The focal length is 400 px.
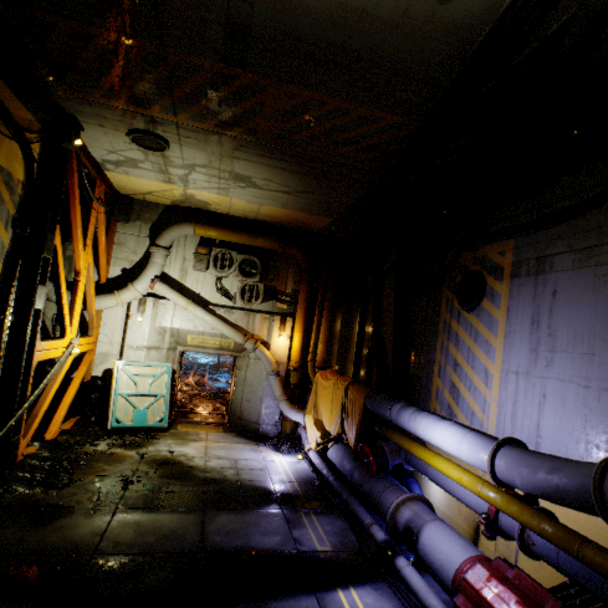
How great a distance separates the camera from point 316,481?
931 cm

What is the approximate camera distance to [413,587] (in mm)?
5296

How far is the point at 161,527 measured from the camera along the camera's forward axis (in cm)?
660

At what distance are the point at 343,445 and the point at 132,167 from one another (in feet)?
29.5

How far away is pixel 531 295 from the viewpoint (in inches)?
246

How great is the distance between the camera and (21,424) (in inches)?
314

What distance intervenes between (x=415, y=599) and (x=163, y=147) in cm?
943

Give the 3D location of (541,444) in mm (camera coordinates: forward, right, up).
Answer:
(5611, 3466, -2051)

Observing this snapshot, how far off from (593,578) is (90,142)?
1144 centimetres

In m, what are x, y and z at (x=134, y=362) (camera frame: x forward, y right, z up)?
(12.25, -5.11, -1.79)

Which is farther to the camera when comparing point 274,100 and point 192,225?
point 192,225

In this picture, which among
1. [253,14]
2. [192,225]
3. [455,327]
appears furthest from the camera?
[192,225]

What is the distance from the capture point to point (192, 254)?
13477 mm

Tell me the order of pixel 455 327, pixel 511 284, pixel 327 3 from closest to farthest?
1. pixel 327 3
2. pixel 511 284
3. pixel 455 327

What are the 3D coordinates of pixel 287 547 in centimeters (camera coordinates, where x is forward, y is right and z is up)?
(640, -26, -398)

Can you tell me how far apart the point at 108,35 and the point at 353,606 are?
8.34 m

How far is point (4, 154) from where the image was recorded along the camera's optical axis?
617cm

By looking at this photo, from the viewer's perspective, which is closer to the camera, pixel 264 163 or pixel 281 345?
pixel 264 163

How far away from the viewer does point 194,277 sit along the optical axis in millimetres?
13460

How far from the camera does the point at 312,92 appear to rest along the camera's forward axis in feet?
20.3

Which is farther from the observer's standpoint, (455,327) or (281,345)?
(281,345)

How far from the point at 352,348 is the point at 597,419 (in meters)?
9.22

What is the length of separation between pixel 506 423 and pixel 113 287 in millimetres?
11667
